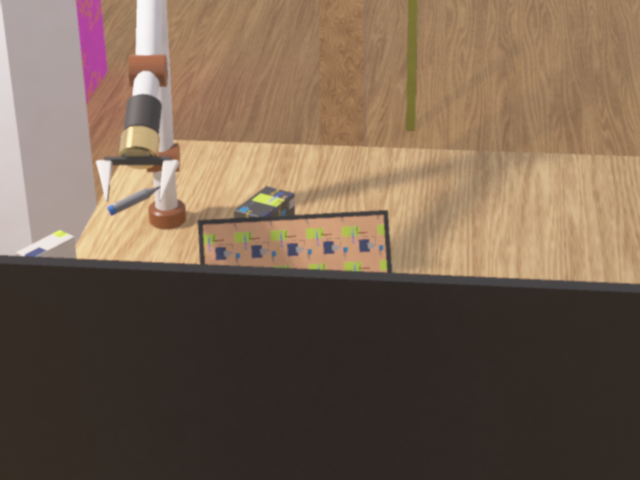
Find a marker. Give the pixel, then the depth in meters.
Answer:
(131, 200), 2.267 meters

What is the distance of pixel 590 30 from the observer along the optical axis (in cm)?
599.5

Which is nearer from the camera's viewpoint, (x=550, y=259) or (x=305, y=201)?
(x=550, y=259)

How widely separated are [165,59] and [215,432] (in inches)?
33.24

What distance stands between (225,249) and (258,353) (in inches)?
27.24

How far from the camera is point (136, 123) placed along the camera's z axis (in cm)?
232.2

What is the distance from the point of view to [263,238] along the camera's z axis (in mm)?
2402

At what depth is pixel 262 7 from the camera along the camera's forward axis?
6303mm

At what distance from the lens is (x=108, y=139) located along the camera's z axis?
5106mm

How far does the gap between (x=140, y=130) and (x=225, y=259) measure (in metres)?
0.263

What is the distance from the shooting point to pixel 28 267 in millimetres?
1697

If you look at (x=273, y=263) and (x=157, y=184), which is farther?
(x=157, y=184)

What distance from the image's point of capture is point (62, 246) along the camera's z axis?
2.344m

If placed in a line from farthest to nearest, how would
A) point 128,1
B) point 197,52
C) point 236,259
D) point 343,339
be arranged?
1. point 128,1
2. point 197,52
3. point 236,259
4. point 343,339

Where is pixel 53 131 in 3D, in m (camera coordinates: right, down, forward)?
(-0.707, -0.288, 3.759)

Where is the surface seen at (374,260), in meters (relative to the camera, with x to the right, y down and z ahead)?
(0.093, 0.035, 2.410)

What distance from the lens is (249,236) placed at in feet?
7.876

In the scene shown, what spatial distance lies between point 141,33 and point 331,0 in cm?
163.8
